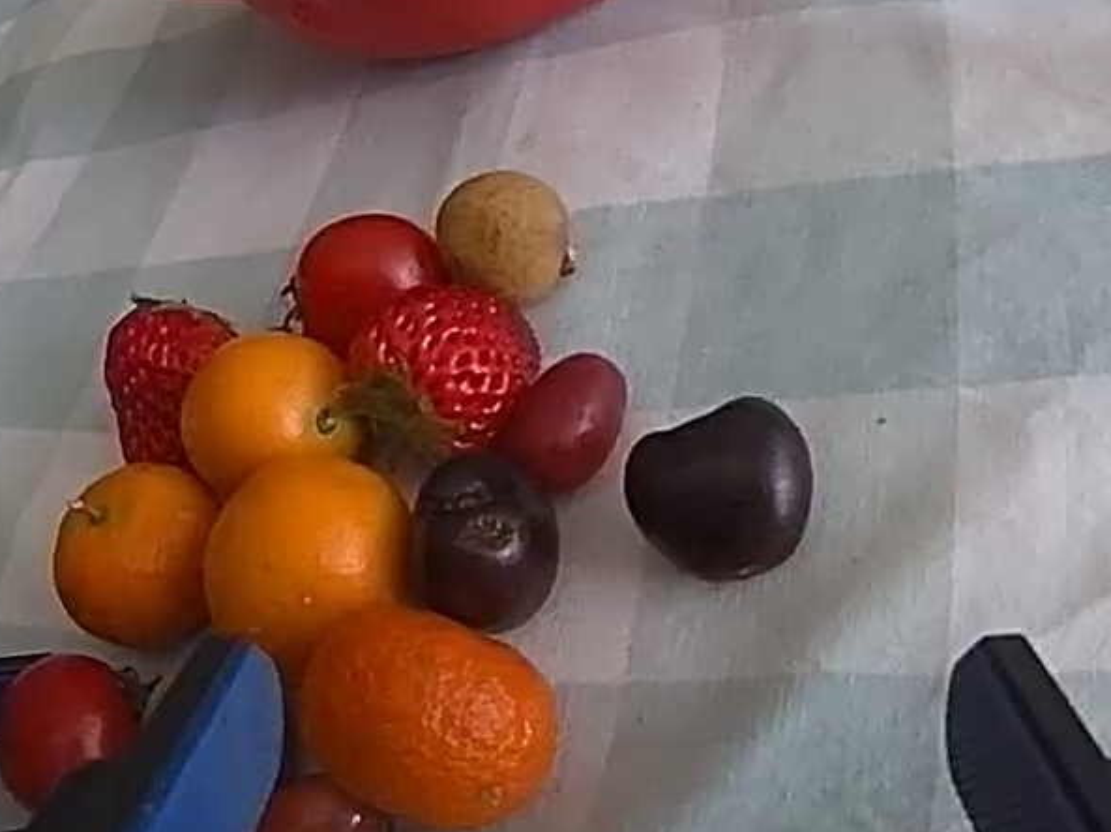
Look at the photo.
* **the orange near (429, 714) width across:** 3.9 cm.
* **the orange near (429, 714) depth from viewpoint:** 15.5 cm.
